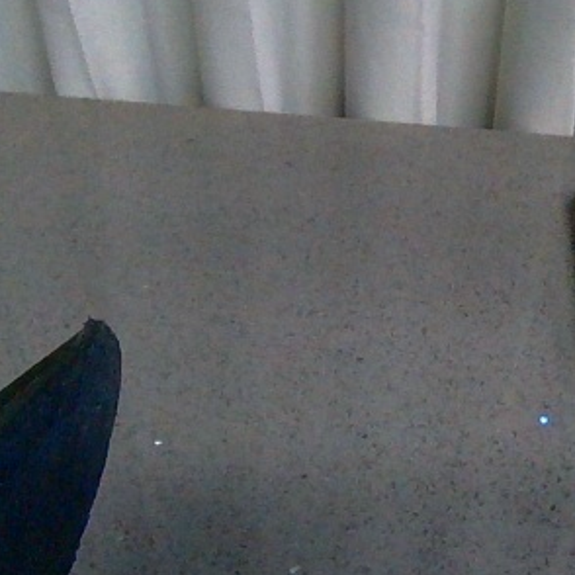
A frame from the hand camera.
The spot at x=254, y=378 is 0.0 centimetres above the work surface.
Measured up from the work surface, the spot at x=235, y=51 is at 6.7 centimetres.
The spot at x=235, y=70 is 4.8 centimetres above the work surface.
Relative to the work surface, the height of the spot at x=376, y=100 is 2.9 centimetres.
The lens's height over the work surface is 30.7 centimetres.
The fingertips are 23.7 centimetres off the work surface.
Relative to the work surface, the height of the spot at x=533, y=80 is 5.9 centimetres.
